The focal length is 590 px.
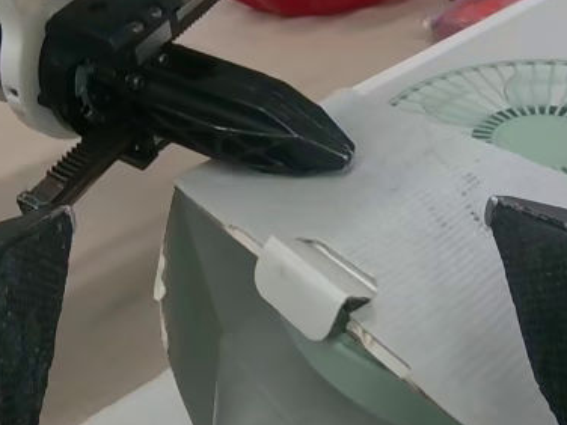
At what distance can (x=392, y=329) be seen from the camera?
0.409 ft

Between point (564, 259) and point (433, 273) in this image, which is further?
point (433, 273)

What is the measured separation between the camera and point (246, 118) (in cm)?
17.5

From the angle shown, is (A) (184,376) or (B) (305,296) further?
(A) (184,376)

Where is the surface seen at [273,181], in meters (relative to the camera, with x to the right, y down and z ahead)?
(-0.003, -0.009, 0.171)

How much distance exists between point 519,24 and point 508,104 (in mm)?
67

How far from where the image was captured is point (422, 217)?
0.498 ft

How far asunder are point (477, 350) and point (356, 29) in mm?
418

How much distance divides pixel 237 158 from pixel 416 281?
6.7cm

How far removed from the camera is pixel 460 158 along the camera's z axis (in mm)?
170

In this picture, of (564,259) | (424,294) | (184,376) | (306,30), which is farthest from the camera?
(306,30)

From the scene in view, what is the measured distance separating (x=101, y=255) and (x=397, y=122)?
153mm

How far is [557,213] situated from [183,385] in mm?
134

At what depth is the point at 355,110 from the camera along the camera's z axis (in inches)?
7.69

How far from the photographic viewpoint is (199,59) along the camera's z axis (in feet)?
0.621

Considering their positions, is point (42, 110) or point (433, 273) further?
point (42, 110)

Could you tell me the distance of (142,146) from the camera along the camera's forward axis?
7.96 inches

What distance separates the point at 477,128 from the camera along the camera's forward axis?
0.594 feet

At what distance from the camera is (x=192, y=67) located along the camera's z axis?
0.187 metres

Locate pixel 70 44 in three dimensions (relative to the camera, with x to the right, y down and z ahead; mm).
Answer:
(-68, -54, 181)

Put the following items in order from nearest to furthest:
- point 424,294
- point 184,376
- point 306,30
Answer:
point 424,294
point 184,376
point 306,30

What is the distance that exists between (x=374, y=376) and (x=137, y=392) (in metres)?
0.107

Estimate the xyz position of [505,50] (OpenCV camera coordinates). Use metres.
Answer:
(0.082, -0.060, 0.220)
